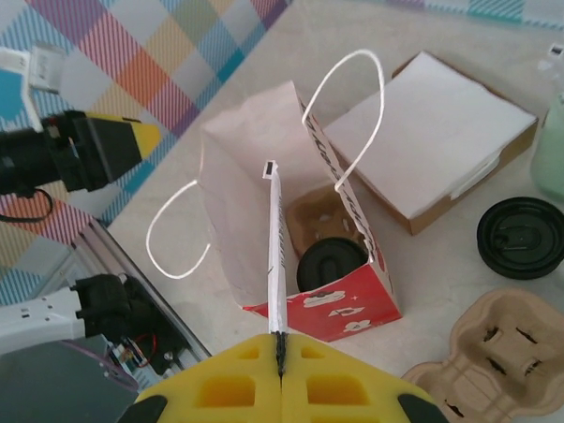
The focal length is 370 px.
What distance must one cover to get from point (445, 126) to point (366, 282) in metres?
0.30

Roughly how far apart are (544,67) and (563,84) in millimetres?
39

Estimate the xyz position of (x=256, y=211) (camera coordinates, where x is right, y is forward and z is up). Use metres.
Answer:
(-0.033, 0.466, -0.001)

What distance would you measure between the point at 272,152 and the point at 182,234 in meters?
0.32

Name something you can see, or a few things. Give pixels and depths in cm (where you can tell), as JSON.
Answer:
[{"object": "brown pulp cup carrier", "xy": [490, 365], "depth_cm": 38.1}, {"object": "thin white wrapped stick", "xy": [276, 243]}, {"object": "open red-and-white paper bag", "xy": [348, 299], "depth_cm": 34.5}, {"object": "loose black lid", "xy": [523, 236], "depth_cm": 43.0}, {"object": "takeout coffee", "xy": [332, 263], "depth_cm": 42.2}]

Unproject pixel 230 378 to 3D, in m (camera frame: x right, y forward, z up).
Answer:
(-0.010, 0.069, -0.032)

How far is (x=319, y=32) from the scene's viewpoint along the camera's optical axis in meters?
0.77

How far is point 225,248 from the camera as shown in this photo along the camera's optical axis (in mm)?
346

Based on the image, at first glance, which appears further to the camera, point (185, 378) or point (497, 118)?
point (497, 118)

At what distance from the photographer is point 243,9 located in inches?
33.34

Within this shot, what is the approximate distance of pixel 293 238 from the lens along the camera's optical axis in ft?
1.80

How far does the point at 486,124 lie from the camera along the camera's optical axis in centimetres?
48.3

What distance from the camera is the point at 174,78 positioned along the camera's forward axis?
80.6 cm

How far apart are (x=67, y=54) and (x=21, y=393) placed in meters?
0.65

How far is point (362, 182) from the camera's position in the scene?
57.6 centimetres

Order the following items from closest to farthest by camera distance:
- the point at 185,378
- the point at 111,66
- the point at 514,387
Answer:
the point at 185,378, the point at 514,387, the point at 111,66

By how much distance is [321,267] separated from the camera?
426 millimetres

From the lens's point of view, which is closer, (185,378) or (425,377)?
(185,378)
